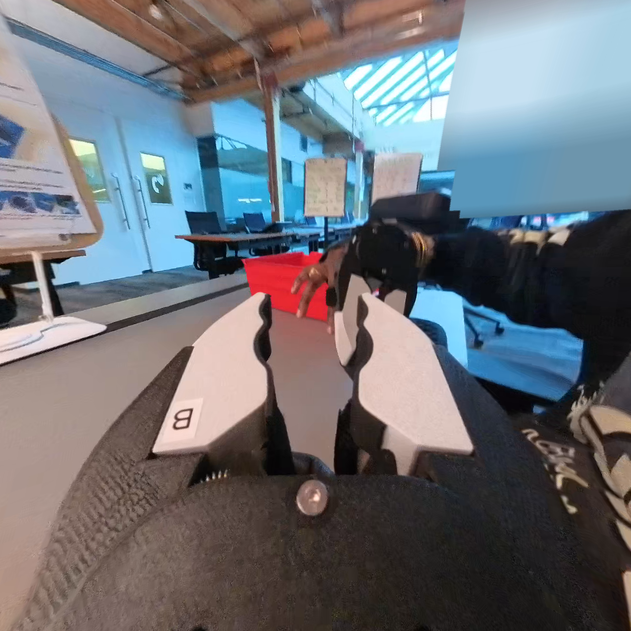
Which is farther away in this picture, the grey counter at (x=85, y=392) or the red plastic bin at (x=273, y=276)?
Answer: the red plastic bin
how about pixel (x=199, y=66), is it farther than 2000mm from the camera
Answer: yes
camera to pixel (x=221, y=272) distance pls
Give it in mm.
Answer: 3053mm
